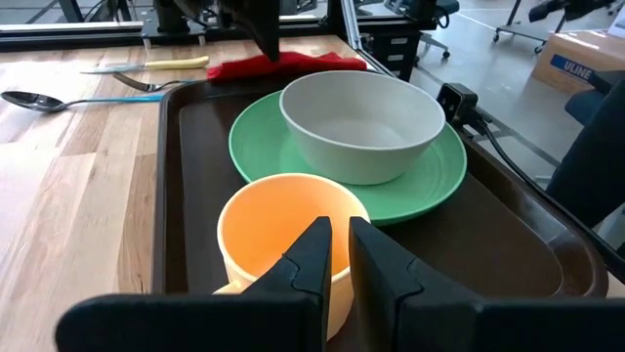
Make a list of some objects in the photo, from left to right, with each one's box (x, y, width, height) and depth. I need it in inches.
1. spoon with blue handle: [0, 91, 163, 22], 17.1 in
2. knife with yellow handle: [81, 56, 128, 17], 22.7 in
3. brown tray: [152, 77, 455, 274], 11.8 in
4. orange cup: [215, 173, 154, 166], 8.5 in
5. green plate: [229, 92, 238, 133], 14.6 in
6. white bowl: [279, 71, 166, 114], 16.2 in
7. cardboard box: [531, 31, 94, 63], 106.4 in

